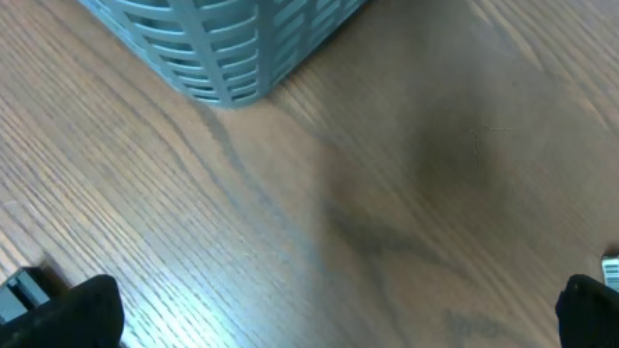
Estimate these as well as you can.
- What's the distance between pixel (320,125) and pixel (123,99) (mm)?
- ~152 millimetres.
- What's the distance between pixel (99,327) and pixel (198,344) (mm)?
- ~241 millimetres.
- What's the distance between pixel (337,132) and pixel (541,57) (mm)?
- ~197 millimetres.
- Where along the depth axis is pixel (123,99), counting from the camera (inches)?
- ~13.8 inches.
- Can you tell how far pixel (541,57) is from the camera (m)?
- ~0.379 metres.
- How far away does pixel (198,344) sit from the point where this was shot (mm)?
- ~317 millimetres.
